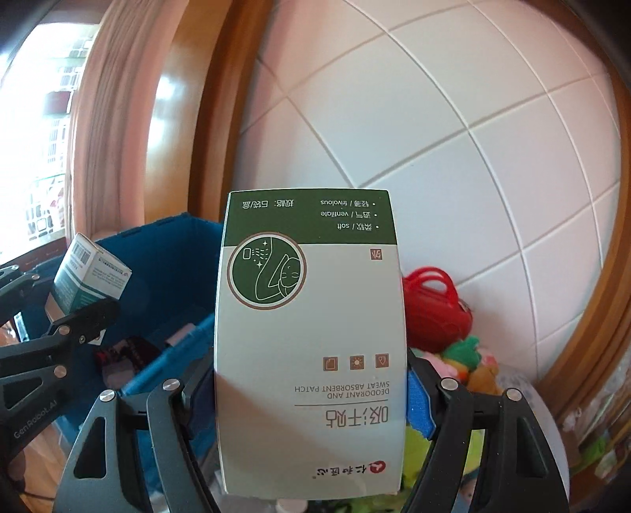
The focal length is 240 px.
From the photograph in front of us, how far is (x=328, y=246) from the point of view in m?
0.111

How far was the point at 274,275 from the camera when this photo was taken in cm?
10.6

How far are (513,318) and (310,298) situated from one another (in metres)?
0.945

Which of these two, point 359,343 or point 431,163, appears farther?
point 431,163

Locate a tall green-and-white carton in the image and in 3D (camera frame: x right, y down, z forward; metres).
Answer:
(312,336), at (0.000, 0.029, 0.099)

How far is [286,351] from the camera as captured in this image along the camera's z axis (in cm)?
9.6

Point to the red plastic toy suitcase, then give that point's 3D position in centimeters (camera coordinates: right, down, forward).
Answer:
(433, 312), at (33.0, 12.3, 60.0)

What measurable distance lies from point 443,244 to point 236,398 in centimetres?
75.8

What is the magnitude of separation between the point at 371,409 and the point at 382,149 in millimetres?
717

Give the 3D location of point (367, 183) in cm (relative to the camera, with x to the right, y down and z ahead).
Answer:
(16.8, -25.5, 70.1)

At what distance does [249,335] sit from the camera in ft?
0.322

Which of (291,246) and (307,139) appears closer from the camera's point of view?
(291,246)

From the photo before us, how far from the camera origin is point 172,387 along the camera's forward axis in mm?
73

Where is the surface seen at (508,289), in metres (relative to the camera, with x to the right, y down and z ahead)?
(0.683, 0.078, 0.644)

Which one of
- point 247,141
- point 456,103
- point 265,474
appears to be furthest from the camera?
point 247,141

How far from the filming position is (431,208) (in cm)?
66.4

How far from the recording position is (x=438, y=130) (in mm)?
567

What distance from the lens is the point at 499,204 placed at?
0.575 m

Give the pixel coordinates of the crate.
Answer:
(170, 253)

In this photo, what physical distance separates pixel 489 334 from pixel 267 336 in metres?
0.937
